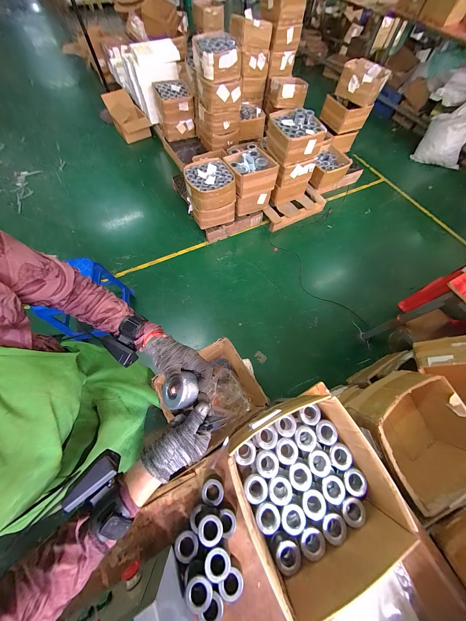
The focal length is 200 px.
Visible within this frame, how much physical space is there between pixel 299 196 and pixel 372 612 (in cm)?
224.9

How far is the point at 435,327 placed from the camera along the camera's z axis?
1.194 metres

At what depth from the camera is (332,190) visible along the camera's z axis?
205.4 cm

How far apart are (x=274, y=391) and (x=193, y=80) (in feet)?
8.670

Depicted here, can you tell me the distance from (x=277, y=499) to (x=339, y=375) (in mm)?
1028

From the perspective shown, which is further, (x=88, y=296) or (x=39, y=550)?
(x=88, y=296)

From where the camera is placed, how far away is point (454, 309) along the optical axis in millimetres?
1224

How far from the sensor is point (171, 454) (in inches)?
11.62

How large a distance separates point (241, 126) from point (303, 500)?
9.300ft

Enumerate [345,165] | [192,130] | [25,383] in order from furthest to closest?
[192,130]
[345,165]
[25,383]

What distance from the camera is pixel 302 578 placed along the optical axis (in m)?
0.447

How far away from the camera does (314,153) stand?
1501 millimetres

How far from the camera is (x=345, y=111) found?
70.40 inches

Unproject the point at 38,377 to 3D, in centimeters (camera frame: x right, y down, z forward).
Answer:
(-22.8, 7.9, 23.6)

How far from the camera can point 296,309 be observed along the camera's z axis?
60.33 inches

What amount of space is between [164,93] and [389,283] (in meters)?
2.652

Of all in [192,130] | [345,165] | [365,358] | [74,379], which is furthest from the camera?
[192,130]

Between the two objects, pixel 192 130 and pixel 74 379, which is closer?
pixel 74 379

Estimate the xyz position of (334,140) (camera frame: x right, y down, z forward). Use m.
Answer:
(1.001, -1.672, 1.974)

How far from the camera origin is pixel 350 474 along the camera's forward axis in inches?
21.75

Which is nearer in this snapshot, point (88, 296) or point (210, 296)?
point (88, 296)

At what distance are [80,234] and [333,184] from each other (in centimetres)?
242.0

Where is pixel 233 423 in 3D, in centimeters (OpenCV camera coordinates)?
(0.1, 49.6, 88.2)
